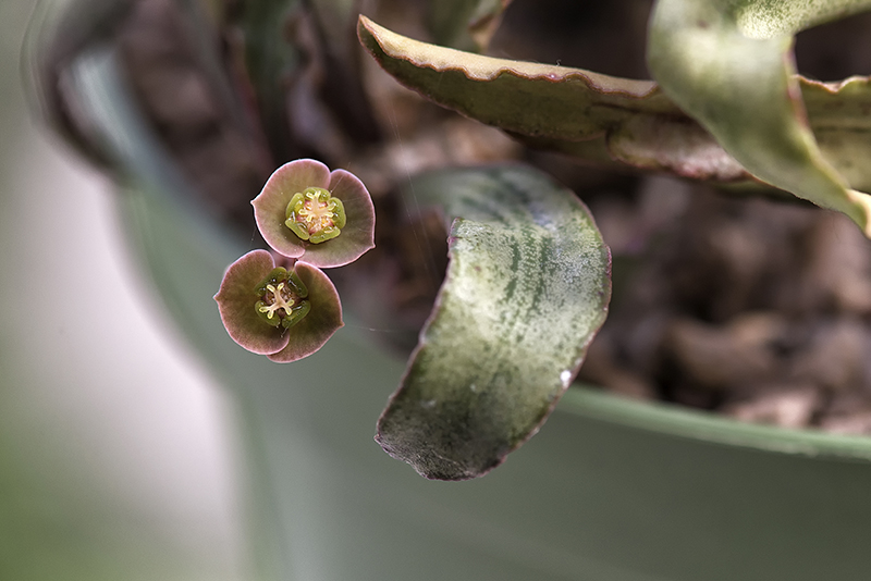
Please estimate how far the green flower center at pixel 315,215 lies from the mottled green leaf at pixel 498,321. Answer in centimetres. Digits only.
1.9
Measure the pair of flower at pixel 304,248 to the point at 255,279, straight line. Answer in centimetres. Digits only.
0.5
How far from the green leaf at pixel 556,108 is the euphorbia francoisii flower at pixel 278,307 in centimetres? Digits only.
3.7
distance camera the pair of flower at pixel 304,248
Answer in centimetres. Digits only.
10.4
Could you work out the distance between the point at 678,471 and the point at 784,446 in centimetres? Digits only.
1.4
what depth is the mottled green leaf at pixel 498,321 at
Answer in centimetres. Digits only.
10.7
Distance of the green flower center at pixel 315,215 from the lens in centimetres? Digits only.
10.4
